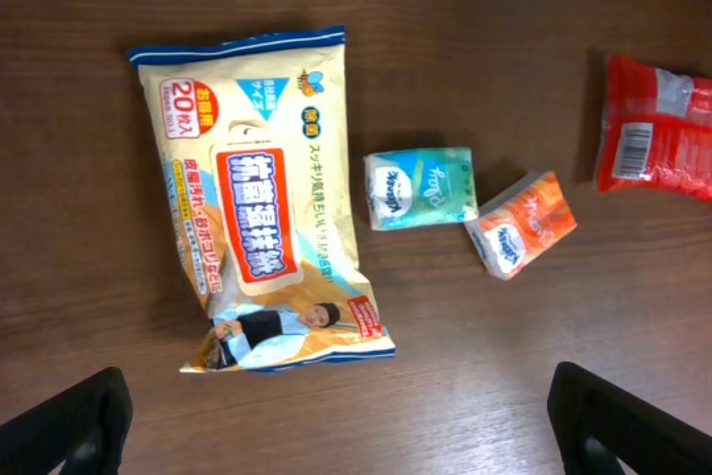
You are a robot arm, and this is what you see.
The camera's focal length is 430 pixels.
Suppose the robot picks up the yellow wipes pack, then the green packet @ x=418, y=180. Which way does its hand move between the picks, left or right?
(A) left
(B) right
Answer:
(B) right
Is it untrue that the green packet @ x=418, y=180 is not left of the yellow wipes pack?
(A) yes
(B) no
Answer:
(B) no
